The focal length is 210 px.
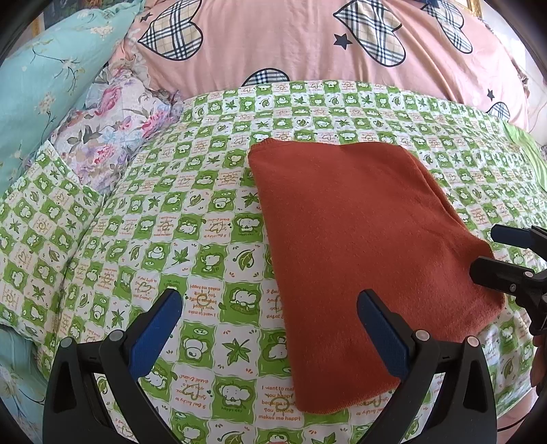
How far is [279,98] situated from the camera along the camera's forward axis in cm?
41.5

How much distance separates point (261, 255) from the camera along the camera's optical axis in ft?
0.74

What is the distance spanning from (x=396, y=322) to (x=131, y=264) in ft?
0.94

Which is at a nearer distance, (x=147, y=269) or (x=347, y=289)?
(x=347, y=289)

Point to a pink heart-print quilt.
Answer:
[307, 44]

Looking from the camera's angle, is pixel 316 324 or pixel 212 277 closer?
pixel 316 324

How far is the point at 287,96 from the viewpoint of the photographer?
41.2 centimetres

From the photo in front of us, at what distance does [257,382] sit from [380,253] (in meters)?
0.15

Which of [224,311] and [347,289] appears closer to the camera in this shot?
[347,289]

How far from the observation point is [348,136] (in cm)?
33.6

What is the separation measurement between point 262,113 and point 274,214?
31.5 centimetres

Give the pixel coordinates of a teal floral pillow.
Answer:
(44, 68)

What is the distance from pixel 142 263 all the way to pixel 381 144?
362 mm

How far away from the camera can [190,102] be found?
448 millimetres

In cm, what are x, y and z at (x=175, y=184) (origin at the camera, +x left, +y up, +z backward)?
(15.6, 7.4, -32.1)

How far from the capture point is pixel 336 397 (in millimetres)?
112

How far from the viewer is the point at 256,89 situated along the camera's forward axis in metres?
0.42

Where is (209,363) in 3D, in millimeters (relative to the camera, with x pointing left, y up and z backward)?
(54, -121, -157)

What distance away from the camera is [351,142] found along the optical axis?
32.8 centimetres
